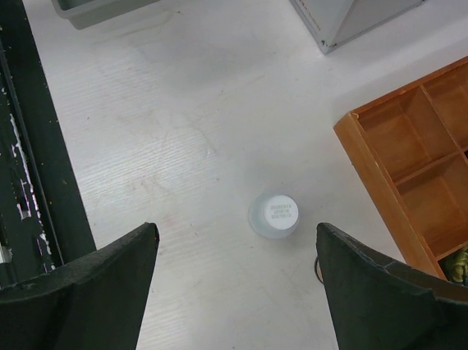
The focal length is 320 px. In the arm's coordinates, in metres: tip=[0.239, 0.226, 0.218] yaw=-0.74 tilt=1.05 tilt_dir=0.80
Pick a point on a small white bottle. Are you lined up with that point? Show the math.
Small white bottle: at (274, 212)
Going straight down, the gripper lands at: (228, 237)
Error right in the image ≈ 0.035 m
Error up in the image ≈ 0.017 m
Image right, in the arm's axes = (cos(yaw), sin(yaw)) = (cos(-0.74), sin(-0.74)) = (0.738, -0.674)
Image up, in the arm's axes = (-sin(yaw), cos(yaw)) = (0.674, 0.738)
Move = error right × image right + error up × image up = 0.035 × (0.738, -0.674) + 0.017 × (0.674, 0.738) = (0.037, -0.011) m
Goal = tip + move = (0.239, 0.226) + (0.037, -0.011) = (0.276, 0.215) m
Length of the move = √(0.037² + (-0.011)²) = 0.039 m
Lined up (within 0.02 m)? 0.039 ≥ 0.02, so no
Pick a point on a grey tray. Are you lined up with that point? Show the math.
Grey tray: at (86, 11)
Going straight down, the gripper lands at: (228, 237)
Error right in the image ≈ -0.159 m
Error up in the image ≈ 0.249 m
Image right, in the arm's axes = (cos(yaw), sin(yaw)) = (cos(-0.74), sin(-0.74)) = (0.738, -0.674)
Image up, in the arm's axes = (-sin(yaw), cos(yaw)) = (0.674, 0.738)
Move = error right × image right + error up × image up = -0.159 × (0.738, -0.674) + 0.249 × (0.674, 0.738) = (0.050, 0.291) m
Goal = tip + move = (0.239, 0.226) + (0.050, 0.291) = (0.289, 0.517) m
Length of the move = √(0.050² + 0.291²) = 0.295 m
Lined up (within 0.02 m)? 0.295 ≥ 0.02, so no
